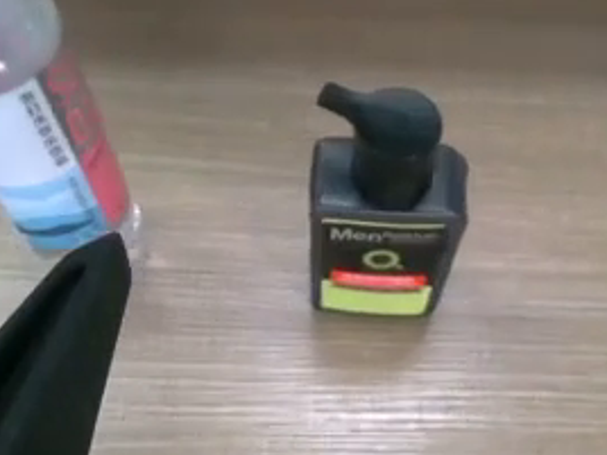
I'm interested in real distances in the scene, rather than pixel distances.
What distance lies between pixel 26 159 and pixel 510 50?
1.015 feet

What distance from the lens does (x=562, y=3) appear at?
0.488 meters

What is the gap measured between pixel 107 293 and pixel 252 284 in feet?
0.916

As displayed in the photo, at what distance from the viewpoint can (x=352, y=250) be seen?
0.311 metres

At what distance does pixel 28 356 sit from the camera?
93 millimetres

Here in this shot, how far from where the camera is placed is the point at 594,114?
44.5cm

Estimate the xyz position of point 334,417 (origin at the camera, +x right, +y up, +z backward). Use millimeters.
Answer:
(15, -92, -352)

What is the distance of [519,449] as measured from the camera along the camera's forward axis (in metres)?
0.345

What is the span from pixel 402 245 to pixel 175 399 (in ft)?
0.449

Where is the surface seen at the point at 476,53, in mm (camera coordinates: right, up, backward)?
(109, 108, -466)

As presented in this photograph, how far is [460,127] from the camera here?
17.23 inches

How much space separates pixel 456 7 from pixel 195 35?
0.165 m

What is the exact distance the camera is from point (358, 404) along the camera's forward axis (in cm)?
35.6

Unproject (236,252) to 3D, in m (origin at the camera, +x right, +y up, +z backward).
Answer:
(-0.034, -0.014, -0.395)

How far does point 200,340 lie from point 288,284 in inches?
2.11

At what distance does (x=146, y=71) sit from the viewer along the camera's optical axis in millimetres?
451

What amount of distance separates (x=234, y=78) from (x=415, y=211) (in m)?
0.203

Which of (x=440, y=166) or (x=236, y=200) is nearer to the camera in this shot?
(x=440, y=166)

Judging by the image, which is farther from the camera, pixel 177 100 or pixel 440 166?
pixel 177 100

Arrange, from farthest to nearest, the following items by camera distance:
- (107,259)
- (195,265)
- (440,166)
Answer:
(195,265), (440,166), (107,259)

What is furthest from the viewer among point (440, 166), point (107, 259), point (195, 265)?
point (195, 265)

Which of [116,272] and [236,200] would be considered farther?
[236,200]

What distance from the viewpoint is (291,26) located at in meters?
0.470
